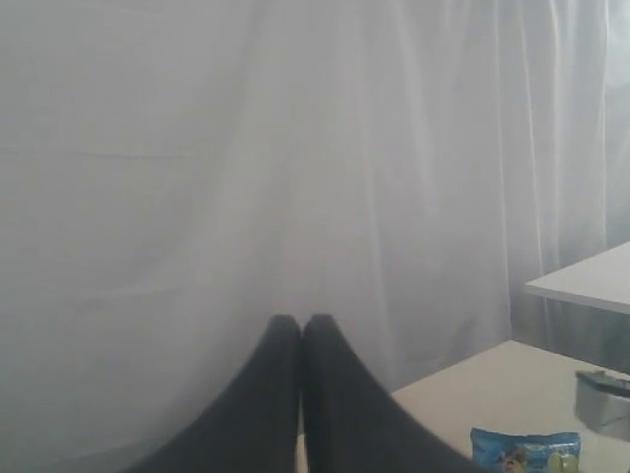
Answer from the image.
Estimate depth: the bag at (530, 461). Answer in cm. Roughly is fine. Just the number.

55

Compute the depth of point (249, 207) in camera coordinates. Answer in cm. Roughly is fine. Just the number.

104

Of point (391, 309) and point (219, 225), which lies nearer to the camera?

point (219, 225)

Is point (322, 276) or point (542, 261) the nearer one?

point (322, 276)

